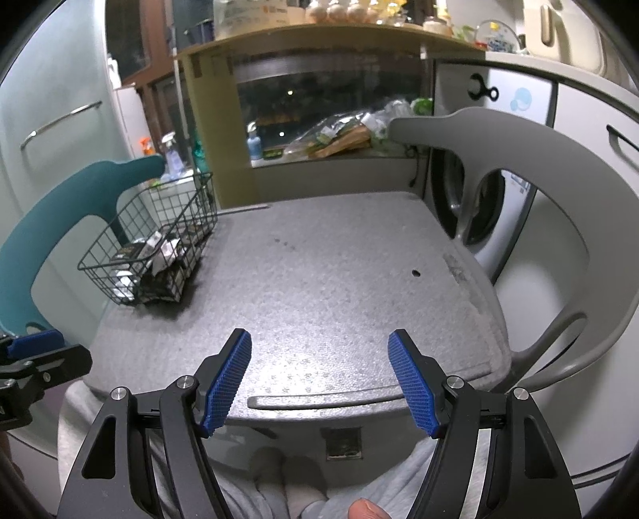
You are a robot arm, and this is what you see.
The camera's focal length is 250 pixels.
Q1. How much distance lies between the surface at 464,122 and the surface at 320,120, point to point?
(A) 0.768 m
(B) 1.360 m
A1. A

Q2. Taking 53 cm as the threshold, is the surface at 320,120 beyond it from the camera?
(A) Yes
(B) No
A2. A

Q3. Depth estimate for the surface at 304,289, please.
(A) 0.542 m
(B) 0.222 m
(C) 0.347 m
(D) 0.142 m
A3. C

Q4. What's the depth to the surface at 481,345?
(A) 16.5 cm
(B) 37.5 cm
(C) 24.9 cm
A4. C

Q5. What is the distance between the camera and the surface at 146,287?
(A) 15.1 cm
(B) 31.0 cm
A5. B

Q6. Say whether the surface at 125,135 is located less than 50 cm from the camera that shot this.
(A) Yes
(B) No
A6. B

